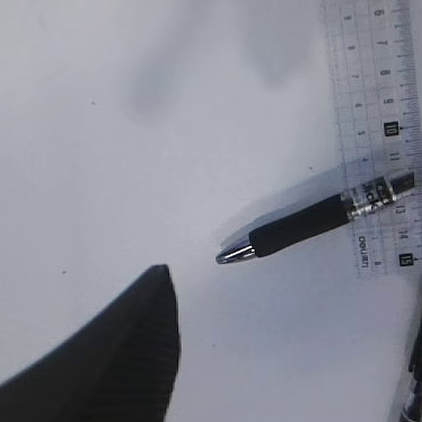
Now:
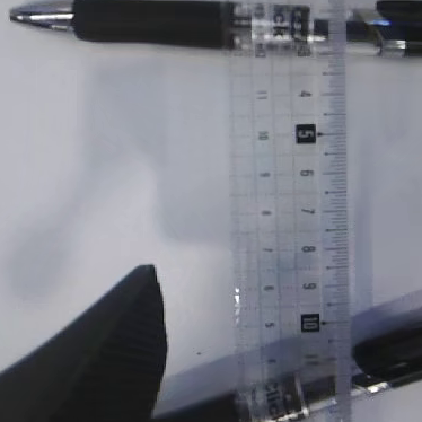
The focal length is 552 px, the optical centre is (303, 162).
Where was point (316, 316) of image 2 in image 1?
[395, 123]
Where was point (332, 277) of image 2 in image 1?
[405, 92]
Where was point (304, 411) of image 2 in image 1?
[392, 197]
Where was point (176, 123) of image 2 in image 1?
out of view
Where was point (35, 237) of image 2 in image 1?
[184, 87]
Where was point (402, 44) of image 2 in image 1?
out of view
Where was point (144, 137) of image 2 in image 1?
[255, 2]
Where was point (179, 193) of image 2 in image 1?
[284, 43]
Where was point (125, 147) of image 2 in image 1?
[241, 11]
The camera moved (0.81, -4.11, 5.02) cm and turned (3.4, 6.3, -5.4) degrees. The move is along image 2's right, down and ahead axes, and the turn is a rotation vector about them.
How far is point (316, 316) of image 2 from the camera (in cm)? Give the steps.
Same point in image 1: (395, 123)
Lens distortion: small
Without the rotation = (395, 123) rotated by (-3.4, -6.3, 5.4) degrees = (335, 162)
Disparity in y = 162 - 316 = -154 px
Pixels from centre = 162 - 162 = 0 px
Depth = (focal length * move down - pixels from centre * move ahead) / disparity = (552 * (-4.11) - 0 * 5.02) / (-154) = (-2268.72 - 0) / (-154) = -2268.72 / (-154) = 14.7 cm
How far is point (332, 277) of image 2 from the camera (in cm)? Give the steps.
Same point in image 1: (405, 92)
Lens distortion: small
Without the rotation = (405, 92) rotated by (-3.4, -6.3, 5.4) degrees = (347, 133)
Disparity in y = 133 - 277 = -144 px
Pixels from centre = 133 - 162 = -29 px
Depth = (focal length * move down - pixels from centre * move ahead) / disparity = (552 * (-4.11) - (-29) * 5.02) / (-144) = (-2268.72 - (-145.58)) / (-144) = -2123.14 / (-144) = 14.7 cm
